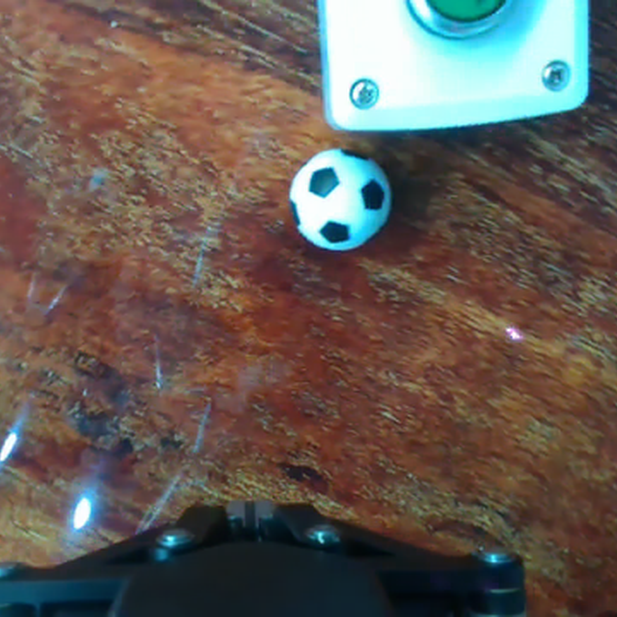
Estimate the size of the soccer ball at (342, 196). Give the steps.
Actual span ≈ 3.5 cm
Edges: (304, 235), (376, 162)
Apparent span = √((376 - 304)² + (235 - 162)²) = 103 px
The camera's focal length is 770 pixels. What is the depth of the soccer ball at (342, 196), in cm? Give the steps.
Depth = focal length · actual span / apparent span = 770 · 3.5 / 103 = 26.2 cm
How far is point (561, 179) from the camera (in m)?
0.288
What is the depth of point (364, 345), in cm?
30.5
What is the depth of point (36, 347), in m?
0.310
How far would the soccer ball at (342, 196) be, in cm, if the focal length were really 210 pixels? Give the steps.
Depth = focal length · actual span / apparent span = 210 · 3.5 / 103 = 7.1 cm
